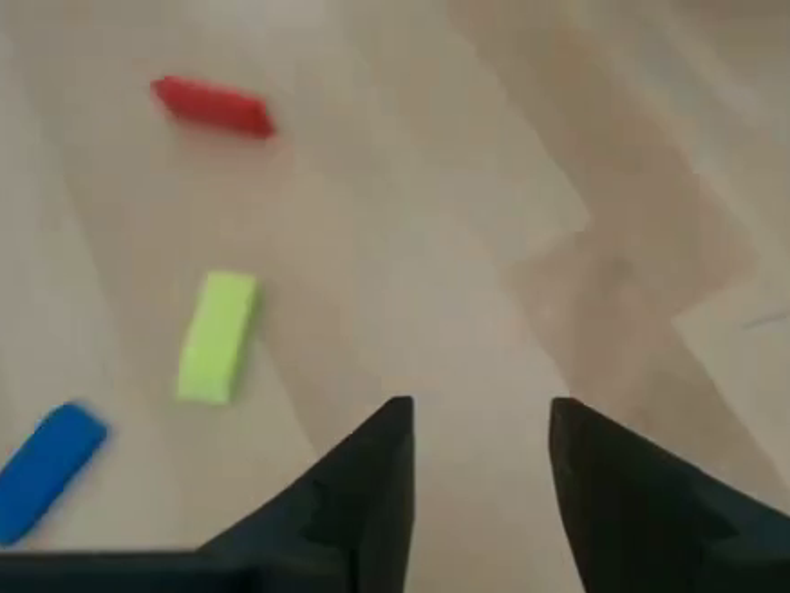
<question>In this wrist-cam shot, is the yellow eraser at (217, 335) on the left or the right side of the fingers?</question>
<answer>Left</answer>
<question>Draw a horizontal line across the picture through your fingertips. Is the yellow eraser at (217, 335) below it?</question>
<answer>No</answer>
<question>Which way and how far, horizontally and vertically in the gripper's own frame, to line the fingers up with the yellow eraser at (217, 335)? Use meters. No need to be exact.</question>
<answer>0.09 meters to the left, 0.03 meters down</answer>
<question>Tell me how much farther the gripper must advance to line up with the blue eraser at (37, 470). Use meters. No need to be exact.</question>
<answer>0.08 meters</answer>
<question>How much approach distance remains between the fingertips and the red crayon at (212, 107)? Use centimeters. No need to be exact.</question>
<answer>17 centimeters</answer>
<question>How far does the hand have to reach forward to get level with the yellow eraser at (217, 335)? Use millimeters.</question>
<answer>110 millimeters</answer>
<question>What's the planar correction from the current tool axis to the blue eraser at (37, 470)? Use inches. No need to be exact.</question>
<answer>6 inches to the left, 3 inches down</answer>
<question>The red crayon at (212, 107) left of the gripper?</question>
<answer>Yes</answer>
